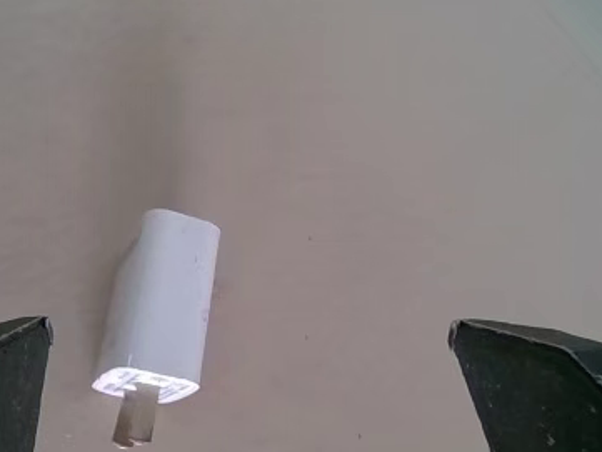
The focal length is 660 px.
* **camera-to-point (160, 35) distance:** 22.4 cm
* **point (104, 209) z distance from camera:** 18.6 cm
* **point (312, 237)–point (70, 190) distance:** 7.6 cm
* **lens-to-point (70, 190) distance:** 18.3 cm
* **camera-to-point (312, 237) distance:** 21.2 cm
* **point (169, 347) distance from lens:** 14.9 cm
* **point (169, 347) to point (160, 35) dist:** 12.1 cm
